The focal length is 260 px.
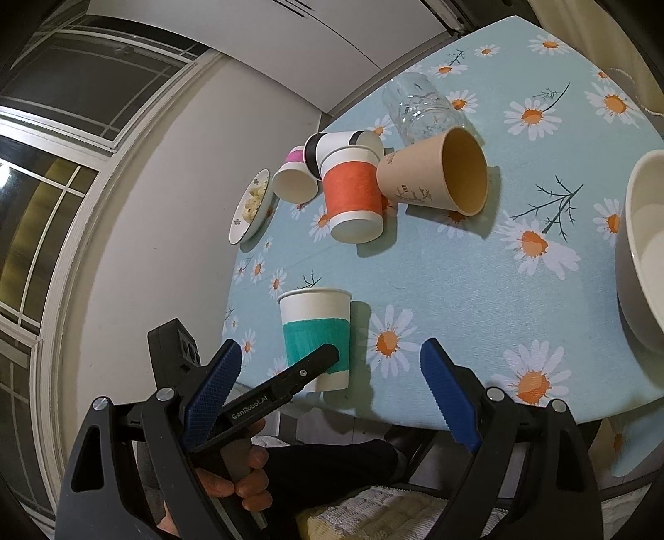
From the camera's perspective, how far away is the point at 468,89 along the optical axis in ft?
0.704

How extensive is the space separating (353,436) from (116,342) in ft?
2.641

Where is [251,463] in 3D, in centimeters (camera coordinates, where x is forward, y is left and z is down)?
(15.5, 6.1, 14.8)

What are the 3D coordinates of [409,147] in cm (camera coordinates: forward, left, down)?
(18.7, -6.8, -10.8)

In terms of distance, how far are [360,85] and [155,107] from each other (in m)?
1.177

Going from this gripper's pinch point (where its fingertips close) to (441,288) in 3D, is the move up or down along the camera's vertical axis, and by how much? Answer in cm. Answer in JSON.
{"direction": "up", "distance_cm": 2.7}

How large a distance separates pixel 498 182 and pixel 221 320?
87.4 cm

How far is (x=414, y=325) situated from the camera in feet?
0.673

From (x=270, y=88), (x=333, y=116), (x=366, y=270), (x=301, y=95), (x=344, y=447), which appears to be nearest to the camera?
(x=366, y=270)

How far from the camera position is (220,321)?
83.0 cm

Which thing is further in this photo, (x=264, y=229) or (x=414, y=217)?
(x=264, y=229)

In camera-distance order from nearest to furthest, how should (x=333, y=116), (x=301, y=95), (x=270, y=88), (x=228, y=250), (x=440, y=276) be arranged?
(x=440, y=276), (x=228, y=250), (x=270, y=88), (x=301, y=95), (x=333, y=116)

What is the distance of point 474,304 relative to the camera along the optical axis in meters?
0.169

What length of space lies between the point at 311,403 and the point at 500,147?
1.102ft

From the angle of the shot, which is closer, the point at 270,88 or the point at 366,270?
the point at 366,270

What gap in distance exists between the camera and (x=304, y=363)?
0.186 meters

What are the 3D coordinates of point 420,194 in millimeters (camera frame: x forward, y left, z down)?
(186, -72, -65)

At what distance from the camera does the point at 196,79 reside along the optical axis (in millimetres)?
903

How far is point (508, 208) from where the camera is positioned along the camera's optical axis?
0.162 meters

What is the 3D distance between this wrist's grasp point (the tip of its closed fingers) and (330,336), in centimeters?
8.9

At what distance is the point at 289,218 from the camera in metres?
0.464

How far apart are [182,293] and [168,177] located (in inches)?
17.83

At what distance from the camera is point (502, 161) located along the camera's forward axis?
0.172 m

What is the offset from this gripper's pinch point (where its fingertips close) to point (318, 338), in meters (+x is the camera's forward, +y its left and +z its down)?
(0.085, 0.010, 0.017)

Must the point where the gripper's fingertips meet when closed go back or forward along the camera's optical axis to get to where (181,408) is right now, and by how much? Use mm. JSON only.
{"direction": "back", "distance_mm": 62}

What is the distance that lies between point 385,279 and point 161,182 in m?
0.921

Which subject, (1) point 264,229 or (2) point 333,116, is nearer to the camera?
(1) point 264,229
